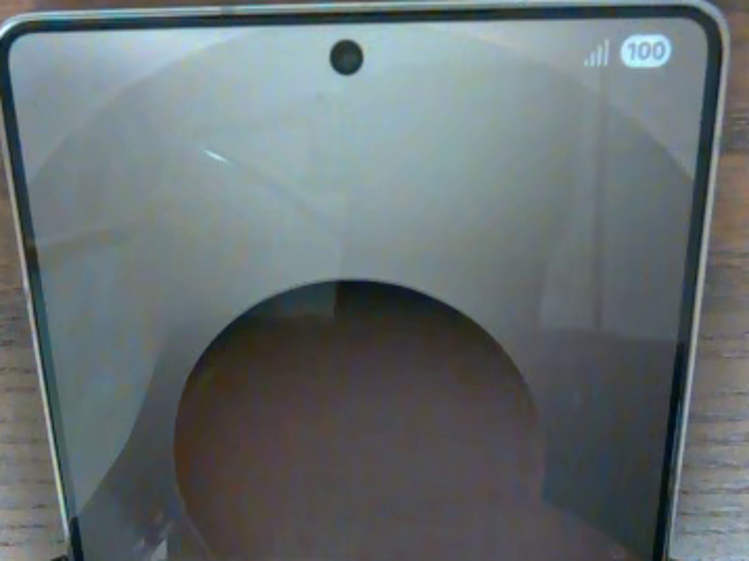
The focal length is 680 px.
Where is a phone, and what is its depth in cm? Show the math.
Location: (366, 199)
Edges: (38, 364), (691, 364)
Apparent size = 691 − 38 = 653 px
Actual size ≈ 7.9 cm
Depth = focal length × actual size ÷ apparent size = 680 × 7.9 ÷ 653 = 8.2 cm
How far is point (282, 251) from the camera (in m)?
0.078
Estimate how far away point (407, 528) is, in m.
0.088
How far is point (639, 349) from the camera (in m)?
0.081
